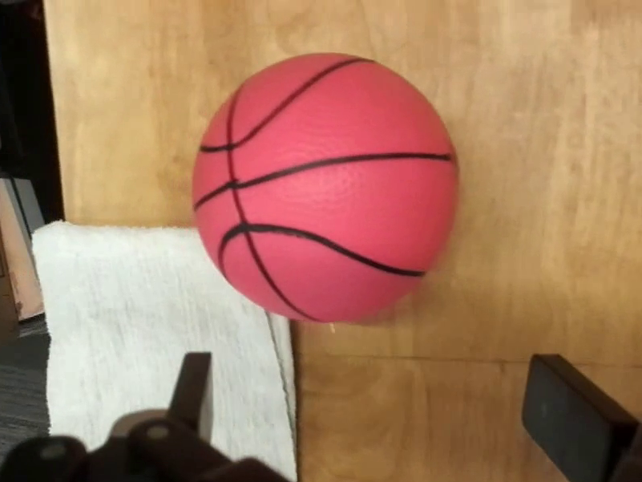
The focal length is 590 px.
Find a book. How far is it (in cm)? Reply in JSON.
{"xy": [14, 227], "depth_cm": 81.5}
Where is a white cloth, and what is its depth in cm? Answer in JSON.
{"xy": [142, 303], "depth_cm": 36.5}
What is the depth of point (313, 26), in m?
0.32
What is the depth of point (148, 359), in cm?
36.9
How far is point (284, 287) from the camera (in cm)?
23.6
